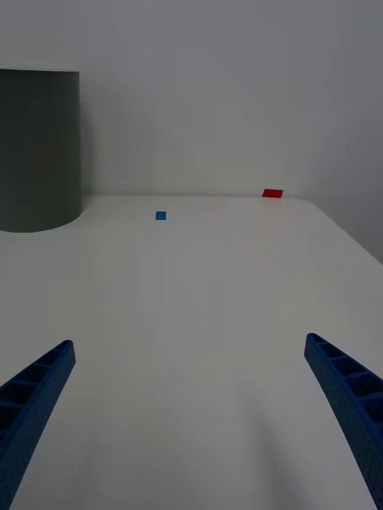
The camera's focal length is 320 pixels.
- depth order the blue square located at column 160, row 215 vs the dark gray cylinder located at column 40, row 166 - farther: The blue square.
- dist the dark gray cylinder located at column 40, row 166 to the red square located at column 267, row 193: 461 mm.
